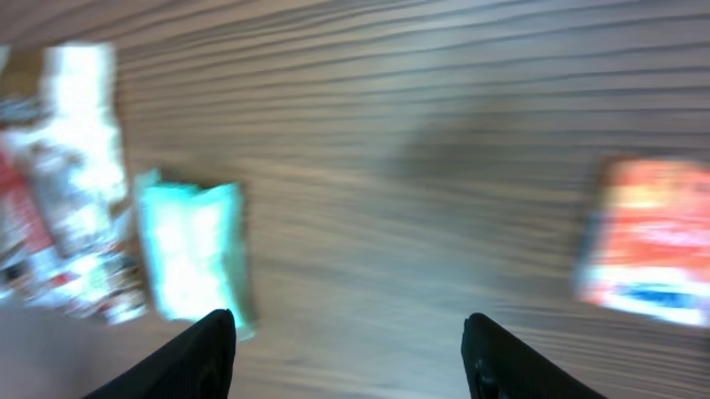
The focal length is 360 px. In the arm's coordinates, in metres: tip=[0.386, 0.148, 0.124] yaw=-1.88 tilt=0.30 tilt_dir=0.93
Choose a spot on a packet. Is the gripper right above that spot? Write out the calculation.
Packet: pixel (68, 264)
Going straight down, the gripper lands at: (415, 187)
Error right in the picture ≈ -0.276 m
Error up in the picture ≈ -0.084 m
Picture right, in the arm's axes = (cos(yaw), sin(yaw)) = (cos(-1.88), sin(-1.88)) = (-0.304, -0.953)
Picture up, in the arm's axes = (-sin(yaw), cos(yaw)) = (0.953, -0.304)
Move = error right × picture right + error up × picture up = -0.276 × (-0.304, -0.953) + (-0.084) × (0.953, -0.304) = (0.004, 0.289) m
Target = tip + move = (0.386, 0.148) + (0.004, 0.289) = (0.390, 0.437) m
Length of the move = √(0.004² + 0.289²) = 0.289 m
Lined up (within 0.02 m)? 0.289 ≥ 0.02, so no
